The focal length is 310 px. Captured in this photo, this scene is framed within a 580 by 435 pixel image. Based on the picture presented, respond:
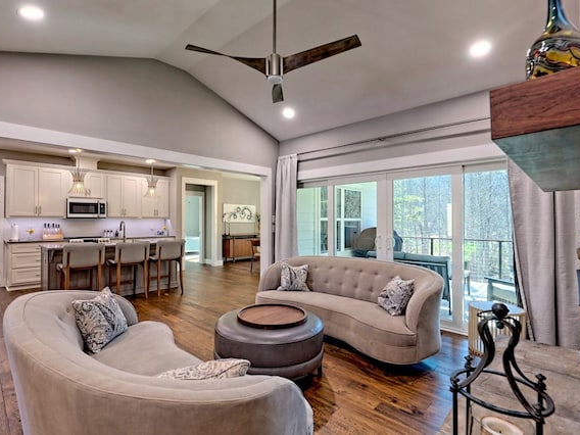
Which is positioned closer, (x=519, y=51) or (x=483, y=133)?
(x=519, y=51)

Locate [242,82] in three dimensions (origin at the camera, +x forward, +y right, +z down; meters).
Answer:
(4.57, -0.71, -2.00)

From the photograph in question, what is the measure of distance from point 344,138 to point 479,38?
2.25 m

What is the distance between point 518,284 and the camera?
3361 millimetres

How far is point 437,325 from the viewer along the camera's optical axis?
2.96m

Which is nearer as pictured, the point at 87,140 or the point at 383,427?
the point at 383,427

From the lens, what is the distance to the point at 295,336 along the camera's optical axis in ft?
7.86

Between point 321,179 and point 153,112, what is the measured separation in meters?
2.82

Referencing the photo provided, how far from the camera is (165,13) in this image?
3034 millimetres

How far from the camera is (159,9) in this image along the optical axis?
9.59 ft

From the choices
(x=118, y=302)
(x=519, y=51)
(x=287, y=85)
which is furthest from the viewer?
(x=287, y=85)

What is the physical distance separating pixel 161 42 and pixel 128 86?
0.77m

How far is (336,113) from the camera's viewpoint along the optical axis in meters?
4.79

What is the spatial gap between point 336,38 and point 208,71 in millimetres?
2024

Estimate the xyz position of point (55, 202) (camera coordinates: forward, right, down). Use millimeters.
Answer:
(6470, -5007, -316)

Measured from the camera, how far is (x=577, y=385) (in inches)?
63.4

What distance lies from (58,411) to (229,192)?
932cm

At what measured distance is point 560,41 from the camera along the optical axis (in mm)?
1012

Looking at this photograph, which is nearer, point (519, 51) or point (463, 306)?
point (519, 51)

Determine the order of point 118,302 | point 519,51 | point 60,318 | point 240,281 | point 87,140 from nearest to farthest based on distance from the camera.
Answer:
point 60,318 → point 118,302 → point 519,51 → point 87,140 → point 240,281

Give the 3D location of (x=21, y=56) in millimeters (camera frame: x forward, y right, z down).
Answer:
(3139, -2789, -1672)

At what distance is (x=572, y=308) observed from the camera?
303 centimetres

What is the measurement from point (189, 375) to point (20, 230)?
7206 millimetres
